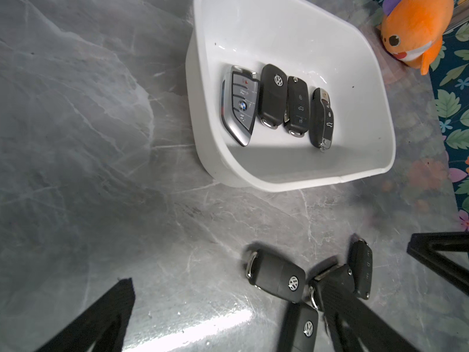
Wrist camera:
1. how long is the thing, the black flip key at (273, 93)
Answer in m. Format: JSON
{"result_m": 0.066}
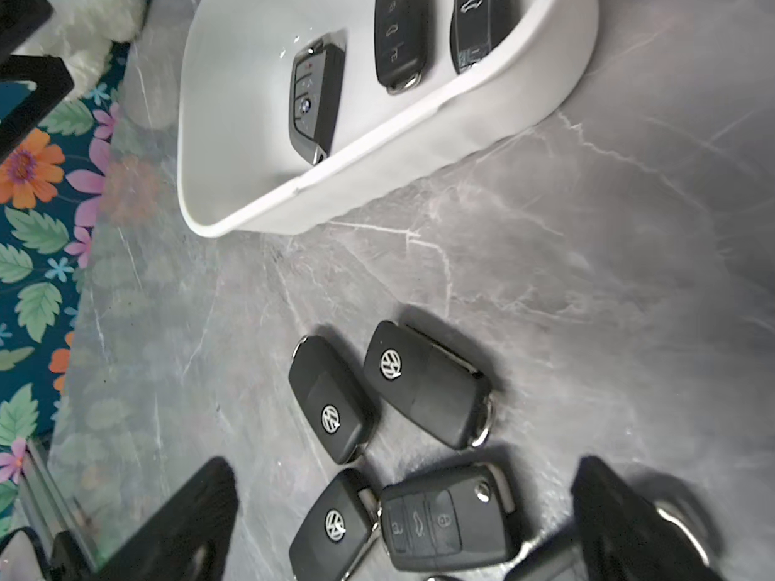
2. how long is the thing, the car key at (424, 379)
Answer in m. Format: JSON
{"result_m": 0.066}
